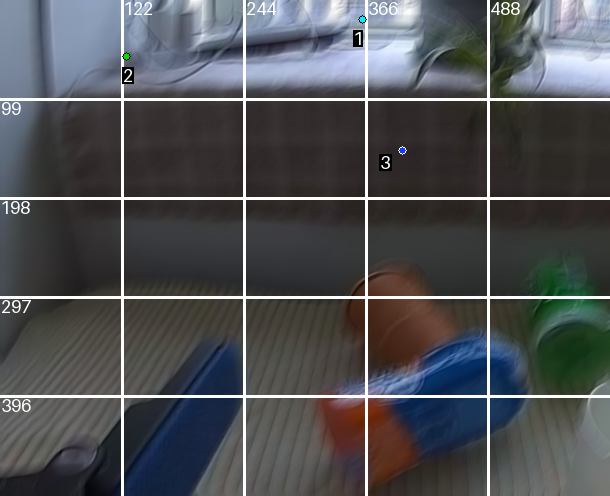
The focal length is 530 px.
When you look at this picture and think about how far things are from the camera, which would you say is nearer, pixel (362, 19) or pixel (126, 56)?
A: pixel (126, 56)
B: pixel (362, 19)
A
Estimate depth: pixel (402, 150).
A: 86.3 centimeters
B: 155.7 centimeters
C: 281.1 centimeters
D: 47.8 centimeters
D
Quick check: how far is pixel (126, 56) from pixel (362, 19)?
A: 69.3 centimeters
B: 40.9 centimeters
A
